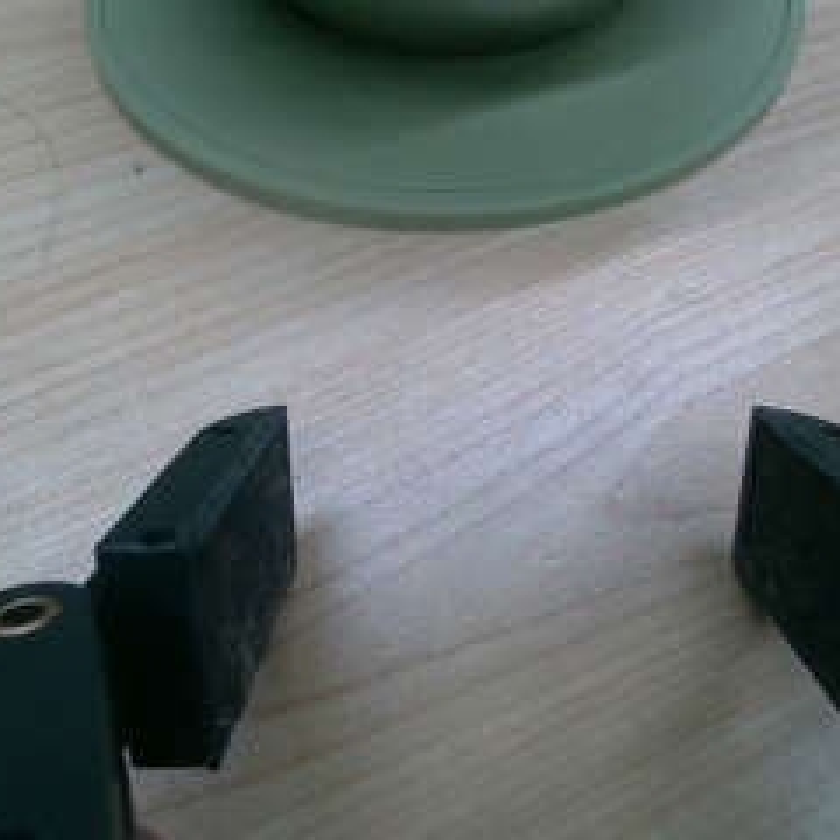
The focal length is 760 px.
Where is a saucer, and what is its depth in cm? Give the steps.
Position in the image: (442, 113)
Endpoints: (127, 115), (761, 115)
Apparent span = 761 - 127 = 634 px
Physical span ≈ 12.5 cm
Depth = focal length · physical span / apparent span = 760 · 12.5 / 634 = 15.0 cm
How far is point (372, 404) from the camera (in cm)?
12.0
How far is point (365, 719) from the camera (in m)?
0.097
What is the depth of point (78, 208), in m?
0.141
